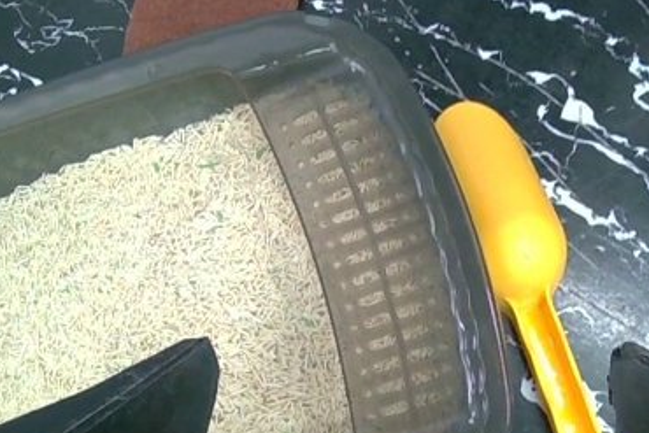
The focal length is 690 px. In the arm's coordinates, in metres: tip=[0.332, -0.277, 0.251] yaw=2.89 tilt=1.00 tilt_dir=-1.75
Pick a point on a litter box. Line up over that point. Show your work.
Litter box: pixel (432, 419)
Going straight down, the gripper lands at: (446, 358)
Offset right in the picture: about -0.006 m
Offset up in the picture: about -0.026 m
Picture right, in the arm's axes = (cos(yaw), sin(yaw)) = (cos(2.89), sin(2.89)) = (-0.969, 0.249)
Picture up, in the arm's axes = (-sin(yaw), cos(yaw)) = (-0.249, -0.969)
Move = offset right * picture right + offset up * picture up = -0.006 * (-0.969, 0.249) + (-0.026) * (-0.249, -0.969) = (0.012, 0.024) m
Target = tip + move = (0.332, -0.277) + (0.012, 0.024) = (0.344, -0.253) m
Distance to move = sqrt(0.012^2 + 0.024^2) = 0.027 m
Already lined up (within 0.02 m)? 0.027 >= 0.02, so no
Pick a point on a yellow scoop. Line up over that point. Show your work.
Yellow scoop: pixel (521, 232)
Going straight down, the gripper lands at: (446, 358)
Offset right in the picture: about 0.035 m
Offset up in the picture: about 0.064 m
Picture right, in the arm's axes = (cos(yaw), sin(yaw)) = (cos(2.89), sin(2.89)) = (-0.969, 0.249)
Picture up, in the arm's axes = (-sin(yaw), cos(yaw)) = (-0.249, -0.969)
Move = offset right * picture right + offset up * picture up = 0.035 * (-0.969, 0.249) + 0.064 * (-0.249, -0.969) = (-0.050, -0.053) m
Target = tip + move = (0.332, -0.277) + (-0.050, -0.053) = (0.282, -0.330) m
Distance to move = sqrt((-0.050)^2 + (-0.053)^2) = 0.073 m
Already lined up (within 0.02 m)? 0.073 >= 0.02, so no
